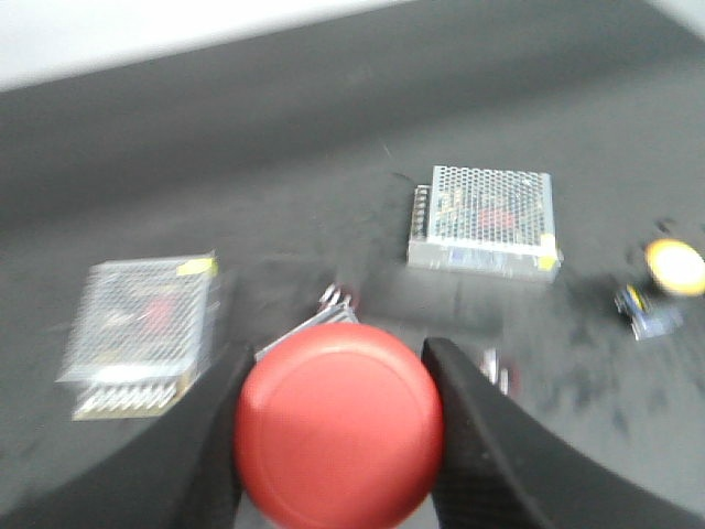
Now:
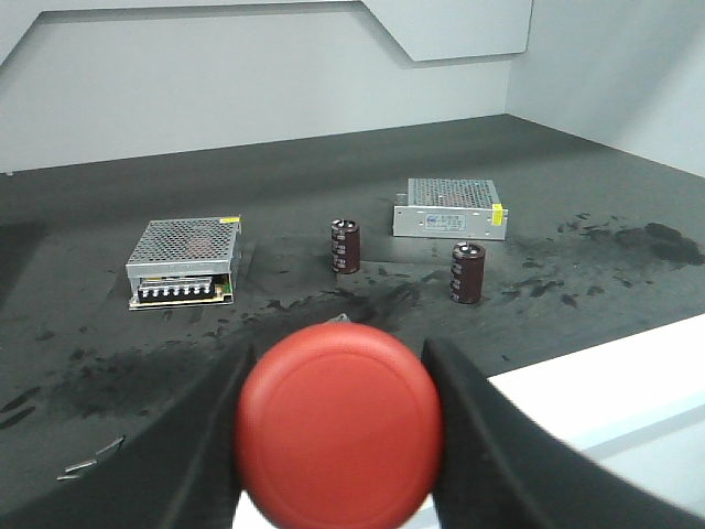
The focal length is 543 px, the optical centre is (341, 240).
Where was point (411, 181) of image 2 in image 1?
[437, 170]
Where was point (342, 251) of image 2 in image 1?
hidden
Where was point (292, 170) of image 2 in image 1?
[292, 105]
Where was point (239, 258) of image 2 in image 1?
[217, 308]
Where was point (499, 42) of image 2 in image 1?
out of view
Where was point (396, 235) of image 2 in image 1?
[411, 264]
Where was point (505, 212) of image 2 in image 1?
[558, 257]
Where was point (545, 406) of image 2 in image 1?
out of view
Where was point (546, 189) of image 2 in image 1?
[623, 158]
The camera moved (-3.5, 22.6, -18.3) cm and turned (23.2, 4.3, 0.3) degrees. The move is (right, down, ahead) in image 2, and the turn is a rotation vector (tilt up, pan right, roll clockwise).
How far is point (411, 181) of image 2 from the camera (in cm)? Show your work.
In image 1: (437, 170)
Lens distortion: small
With the camera's turn undone = (437, 170) rotated by (-23.2, -4.3, -0.3) degrees = (397, 393)
Parallax in y = 393 − 181 = 212 px
Pixels from centre = 393 − 240 = 153 px
Depth = (focal length × move down − pixels from centre × move ahead) / parallax = (543 × 22.6 − 153 × (-18.3)) / 212 = (12271.8 − (-2799.9)) / 212 = 15071.7 / 212 = 71.1 cm
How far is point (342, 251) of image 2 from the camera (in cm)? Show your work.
In image 1: hidden, so can't triangulate
Depth ≈ 55.5 cm
